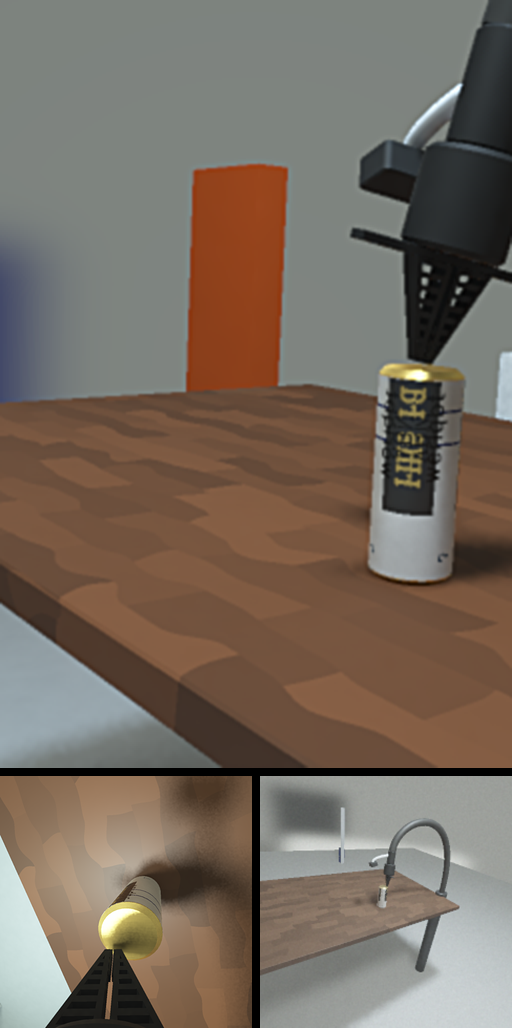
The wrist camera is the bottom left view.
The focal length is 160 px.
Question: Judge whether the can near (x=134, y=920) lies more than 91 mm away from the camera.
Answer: Yes

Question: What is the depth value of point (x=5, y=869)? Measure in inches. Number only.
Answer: 48.3

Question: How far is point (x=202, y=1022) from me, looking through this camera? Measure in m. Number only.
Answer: 0.310

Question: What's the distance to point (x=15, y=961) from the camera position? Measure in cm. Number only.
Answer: 151.2

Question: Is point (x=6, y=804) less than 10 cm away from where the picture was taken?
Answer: No

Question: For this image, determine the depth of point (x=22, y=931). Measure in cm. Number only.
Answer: 138.5

